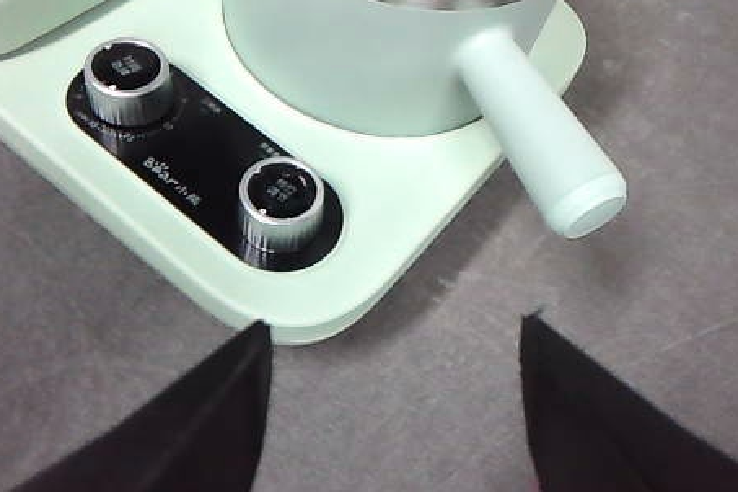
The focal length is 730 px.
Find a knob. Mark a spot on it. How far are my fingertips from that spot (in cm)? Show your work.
Where the fingertips would meet: pixel (400, 343), depth ≈ 12.3 cm
Knob: pixel (129, 87), depth ≈ 29.7 cm
Forward = object depth - fingertip depth = 29.7 - 12.3 = 17.4 cm
Right of the fingertips ≈ -10.8 cm
Down from the fingertips ≈ -6.2 cm
Distance = sqrt(forward^2 + right^2 + down^2) = sqrt(17.4^2 + (-10.8)^2 + (-6.2)^2) = 21.4 cm
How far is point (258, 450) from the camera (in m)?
0.112
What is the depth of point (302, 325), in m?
0.275
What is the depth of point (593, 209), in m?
0.252
